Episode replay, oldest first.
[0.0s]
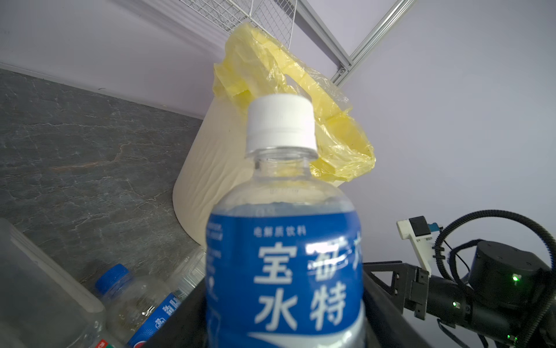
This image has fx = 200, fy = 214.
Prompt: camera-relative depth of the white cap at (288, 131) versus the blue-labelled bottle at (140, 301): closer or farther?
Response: closer

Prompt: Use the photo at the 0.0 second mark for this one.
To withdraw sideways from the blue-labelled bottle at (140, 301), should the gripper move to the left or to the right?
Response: right

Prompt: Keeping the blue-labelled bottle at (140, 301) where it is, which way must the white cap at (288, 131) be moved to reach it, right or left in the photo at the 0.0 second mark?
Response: left

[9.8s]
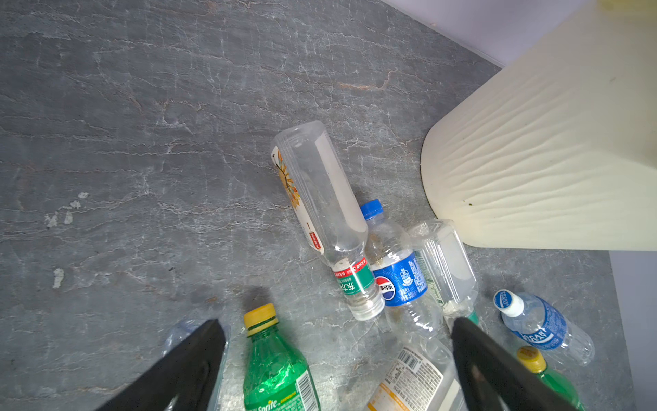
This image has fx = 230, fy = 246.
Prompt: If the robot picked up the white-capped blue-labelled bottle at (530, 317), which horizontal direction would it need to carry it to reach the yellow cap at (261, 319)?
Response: left

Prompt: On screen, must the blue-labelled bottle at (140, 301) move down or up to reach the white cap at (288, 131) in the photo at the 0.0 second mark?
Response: up

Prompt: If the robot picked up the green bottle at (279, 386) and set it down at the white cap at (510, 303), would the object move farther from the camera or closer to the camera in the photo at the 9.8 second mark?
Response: farther

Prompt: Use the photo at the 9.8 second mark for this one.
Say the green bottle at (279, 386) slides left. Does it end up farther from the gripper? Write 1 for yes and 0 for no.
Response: 1

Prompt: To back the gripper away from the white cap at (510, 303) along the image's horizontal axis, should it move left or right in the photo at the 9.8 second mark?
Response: left

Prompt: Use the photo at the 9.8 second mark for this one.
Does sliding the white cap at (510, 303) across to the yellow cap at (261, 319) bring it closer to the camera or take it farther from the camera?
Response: closer

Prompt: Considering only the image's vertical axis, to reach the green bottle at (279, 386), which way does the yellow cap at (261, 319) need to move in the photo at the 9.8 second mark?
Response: down

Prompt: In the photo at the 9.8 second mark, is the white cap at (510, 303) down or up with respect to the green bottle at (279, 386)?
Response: up

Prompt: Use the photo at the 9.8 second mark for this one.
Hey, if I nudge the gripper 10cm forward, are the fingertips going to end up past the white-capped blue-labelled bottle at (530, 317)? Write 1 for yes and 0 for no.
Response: 0

